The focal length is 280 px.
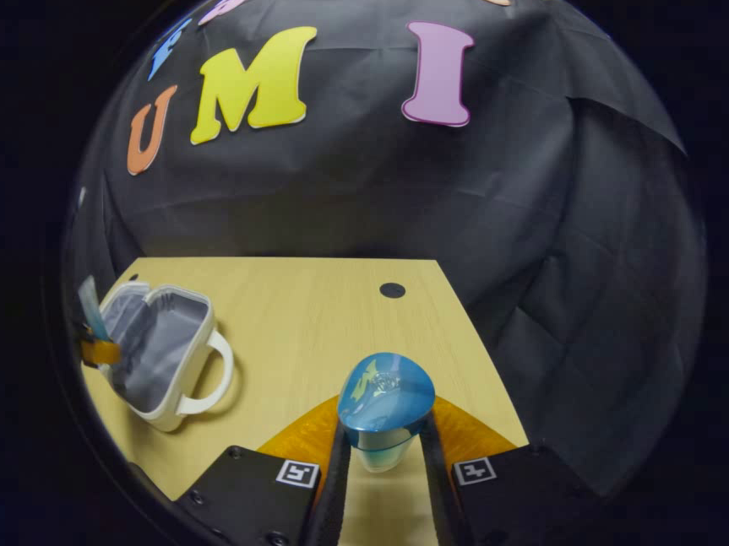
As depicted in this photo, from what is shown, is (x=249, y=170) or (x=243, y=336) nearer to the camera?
(x=243, y=336)

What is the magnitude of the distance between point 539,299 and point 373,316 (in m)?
0.581

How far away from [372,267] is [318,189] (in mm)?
238

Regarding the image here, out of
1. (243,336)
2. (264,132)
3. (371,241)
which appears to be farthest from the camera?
(371,241)

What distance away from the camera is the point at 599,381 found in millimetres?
480

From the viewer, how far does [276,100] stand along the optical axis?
435mm

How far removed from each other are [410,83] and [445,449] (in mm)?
609

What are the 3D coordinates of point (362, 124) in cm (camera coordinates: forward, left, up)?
(46.2, 1.0, 34.1)

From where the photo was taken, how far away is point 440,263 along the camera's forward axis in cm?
66.7

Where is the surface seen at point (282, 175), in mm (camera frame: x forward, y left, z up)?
(535, 185, 244)

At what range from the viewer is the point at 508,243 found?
2.103 ft

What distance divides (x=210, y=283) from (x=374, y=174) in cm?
46.4

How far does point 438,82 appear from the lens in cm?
39.6

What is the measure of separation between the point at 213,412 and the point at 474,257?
68.5 cm

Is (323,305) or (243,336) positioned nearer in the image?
(243,336)

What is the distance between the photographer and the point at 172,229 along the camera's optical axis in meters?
0.627

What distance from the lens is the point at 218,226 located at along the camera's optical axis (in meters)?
0.613

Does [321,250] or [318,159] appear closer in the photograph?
[318,159]

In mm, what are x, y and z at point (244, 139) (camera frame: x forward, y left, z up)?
(487, 278, 339)

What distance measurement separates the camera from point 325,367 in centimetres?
37.1

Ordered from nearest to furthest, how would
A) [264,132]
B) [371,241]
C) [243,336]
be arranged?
[243,336]
[264,132]
[371,241]

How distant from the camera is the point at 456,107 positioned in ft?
1.413

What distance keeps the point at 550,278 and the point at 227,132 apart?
98.6 cm
